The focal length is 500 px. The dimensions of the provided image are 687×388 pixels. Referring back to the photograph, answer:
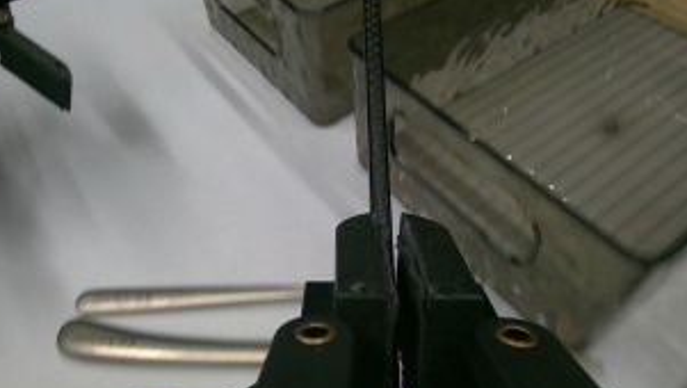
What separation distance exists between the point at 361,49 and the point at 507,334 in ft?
0.553

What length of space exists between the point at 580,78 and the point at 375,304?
0.966 ft

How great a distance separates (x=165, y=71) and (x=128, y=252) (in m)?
0.149

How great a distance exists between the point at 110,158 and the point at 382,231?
9.78 inches

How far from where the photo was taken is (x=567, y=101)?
0.302 metres

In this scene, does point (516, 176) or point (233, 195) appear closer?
point (516, 176)

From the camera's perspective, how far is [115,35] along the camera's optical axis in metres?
0.379

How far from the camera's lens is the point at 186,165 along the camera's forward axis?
11.35 inches

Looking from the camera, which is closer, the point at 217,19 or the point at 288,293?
the point at 288,293

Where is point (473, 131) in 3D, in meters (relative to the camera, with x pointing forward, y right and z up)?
(0.290, 0.075, 0.036)

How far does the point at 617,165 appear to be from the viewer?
0.268m

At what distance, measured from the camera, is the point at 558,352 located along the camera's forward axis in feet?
0.212

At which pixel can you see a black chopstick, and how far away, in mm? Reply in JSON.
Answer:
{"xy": [375, 115], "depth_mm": 123}

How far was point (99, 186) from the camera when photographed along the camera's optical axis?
0.928 feet

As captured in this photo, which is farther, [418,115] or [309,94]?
[309,94]

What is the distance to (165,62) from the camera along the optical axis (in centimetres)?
35.3

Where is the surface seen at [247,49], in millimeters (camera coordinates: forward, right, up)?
(330, -63, 95)

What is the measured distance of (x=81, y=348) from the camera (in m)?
0.216
